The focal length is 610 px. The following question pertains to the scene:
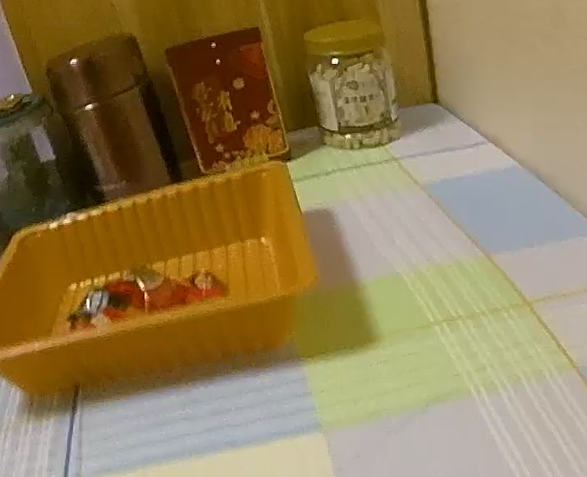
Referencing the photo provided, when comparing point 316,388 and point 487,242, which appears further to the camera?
point 487,242

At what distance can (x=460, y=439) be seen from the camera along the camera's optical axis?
33.6 centimetres

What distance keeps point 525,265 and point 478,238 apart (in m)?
0.06

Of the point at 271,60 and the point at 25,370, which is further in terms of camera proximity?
the point at 271,60

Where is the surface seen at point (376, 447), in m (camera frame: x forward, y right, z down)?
(0.343, 0.050, 0.120)

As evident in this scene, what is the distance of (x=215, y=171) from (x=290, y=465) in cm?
42.9

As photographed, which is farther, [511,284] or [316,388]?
[511,284]

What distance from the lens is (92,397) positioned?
1.392 feet

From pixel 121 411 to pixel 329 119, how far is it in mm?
435

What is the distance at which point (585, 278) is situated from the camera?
17.55 inches

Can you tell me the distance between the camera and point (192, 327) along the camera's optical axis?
1.325 feet

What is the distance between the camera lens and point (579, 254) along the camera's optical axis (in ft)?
1.55

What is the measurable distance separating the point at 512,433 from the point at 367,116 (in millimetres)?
447

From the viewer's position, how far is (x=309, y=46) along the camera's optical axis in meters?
0.69

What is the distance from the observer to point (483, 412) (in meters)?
0.35

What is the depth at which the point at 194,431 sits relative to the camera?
379mm

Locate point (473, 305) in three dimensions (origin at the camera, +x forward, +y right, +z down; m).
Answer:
(0.440, 0.133, 0.045)

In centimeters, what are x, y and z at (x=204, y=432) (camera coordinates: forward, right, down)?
(37.6, -5.6, 12.3)

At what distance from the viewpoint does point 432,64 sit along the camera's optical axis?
798mm

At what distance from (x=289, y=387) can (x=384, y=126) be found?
40.2cm

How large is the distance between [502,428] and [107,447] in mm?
255

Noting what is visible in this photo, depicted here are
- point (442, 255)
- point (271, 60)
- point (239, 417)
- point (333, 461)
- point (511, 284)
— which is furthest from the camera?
point (271, 60)

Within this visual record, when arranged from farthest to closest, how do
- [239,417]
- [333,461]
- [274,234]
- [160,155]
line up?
1. [160,155]
2. [274,234]
3. [239,417]
4. [333,461]
